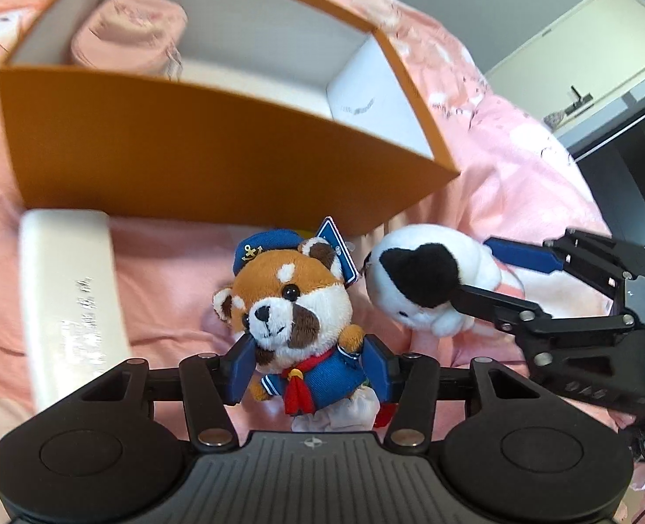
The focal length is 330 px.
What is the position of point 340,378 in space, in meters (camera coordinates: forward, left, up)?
(0.140, -0.008, -0.052)

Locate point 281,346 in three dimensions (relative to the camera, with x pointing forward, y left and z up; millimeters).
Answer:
(138, 17, -37)

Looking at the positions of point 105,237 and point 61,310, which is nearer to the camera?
point 61,310

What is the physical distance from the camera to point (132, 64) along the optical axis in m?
0.175

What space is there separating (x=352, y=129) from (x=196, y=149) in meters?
0.082

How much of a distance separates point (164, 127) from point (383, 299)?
153 millimetres

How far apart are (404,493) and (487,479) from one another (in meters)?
0.016

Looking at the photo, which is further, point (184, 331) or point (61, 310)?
point (184, 331)

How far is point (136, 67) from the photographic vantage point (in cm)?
17.7

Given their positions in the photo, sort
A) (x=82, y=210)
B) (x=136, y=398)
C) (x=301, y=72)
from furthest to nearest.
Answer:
1. (x=301, y=72)
2. (x=82, y=210)
3. (x=136, y=398)

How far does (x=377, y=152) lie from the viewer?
18.9 centimetres

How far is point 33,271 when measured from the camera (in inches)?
4.71

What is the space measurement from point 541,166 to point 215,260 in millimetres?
424

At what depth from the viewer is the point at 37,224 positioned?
129 millimetres

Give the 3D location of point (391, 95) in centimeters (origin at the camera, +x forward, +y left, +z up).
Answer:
(28.9, -6.9, 16.4)

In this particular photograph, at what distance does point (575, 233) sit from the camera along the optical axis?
0.175 meters

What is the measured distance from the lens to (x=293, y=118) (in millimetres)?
149

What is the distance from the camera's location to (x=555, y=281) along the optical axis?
26.8 centimetres

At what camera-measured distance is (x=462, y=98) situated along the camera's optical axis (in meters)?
0.741

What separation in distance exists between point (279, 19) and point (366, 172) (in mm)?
210

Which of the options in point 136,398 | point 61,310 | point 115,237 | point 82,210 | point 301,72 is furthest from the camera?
point 301,72

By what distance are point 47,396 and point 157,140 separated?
13.4 cm

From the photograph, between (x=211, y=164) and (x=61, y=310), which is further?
(x=211, y=164)
